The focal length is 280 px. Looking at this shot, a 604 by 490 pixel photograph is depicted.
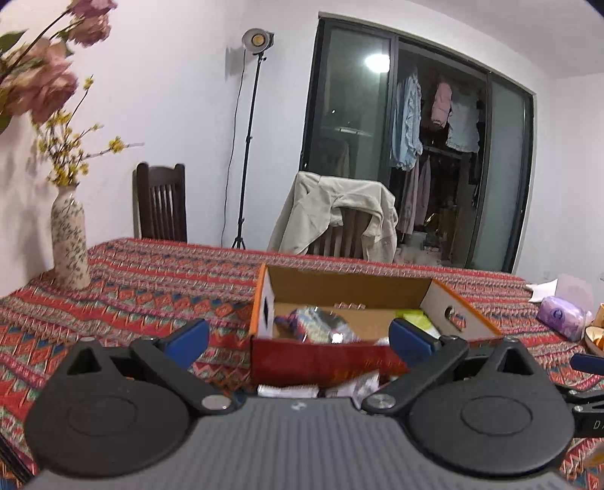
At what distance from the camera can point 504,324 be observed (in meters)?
0.464

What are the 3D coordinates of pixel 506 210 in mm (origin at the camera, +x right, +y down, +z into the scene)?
(2053, -401, 2230)

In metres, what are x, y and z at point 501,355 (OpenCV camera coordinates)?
(0.068, 0.035, 0.073)

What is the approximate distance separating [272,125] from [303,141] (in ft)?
0.844

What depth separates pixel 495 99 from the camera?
6.290 ft

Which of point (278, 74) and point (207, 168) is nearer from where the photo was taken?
point (207, 168)

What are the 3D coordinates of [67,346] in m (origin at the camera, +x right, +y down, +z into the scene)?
(-0.300, 0.123, 0.255)

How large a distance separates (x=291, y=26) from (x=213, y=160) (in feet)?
4.046

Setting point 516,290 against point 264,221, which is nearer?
point 516,290

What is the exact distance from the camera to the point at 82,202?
21.39 inches

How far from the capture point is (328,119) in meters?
2.022

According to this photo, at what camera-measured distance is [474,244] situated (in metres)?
2.349

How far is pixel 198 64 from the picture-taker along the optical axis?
1110 millimetres

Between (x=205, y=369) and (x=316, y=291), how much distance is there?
9.82 inches

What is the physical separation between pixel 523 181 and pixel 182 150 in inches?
115.84

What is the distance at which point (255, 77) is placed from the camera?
1656mm

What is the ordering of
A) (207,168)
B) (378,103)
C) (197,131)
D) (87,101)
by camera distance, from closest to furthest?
(87,101) → (197,131) → (207,168) → (378,103)

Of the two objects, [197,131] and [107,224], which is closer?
[107,224]

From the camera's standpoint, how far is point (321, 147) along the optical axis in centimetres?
208.3

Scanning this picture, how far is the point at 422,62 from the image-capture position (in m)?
2.116

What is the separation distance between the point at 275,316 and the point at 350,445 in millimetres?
406

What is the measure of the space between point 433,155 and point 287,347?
3.647 m

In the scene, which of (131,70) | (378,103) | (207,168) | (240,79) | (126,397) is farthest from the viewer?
(378,103)
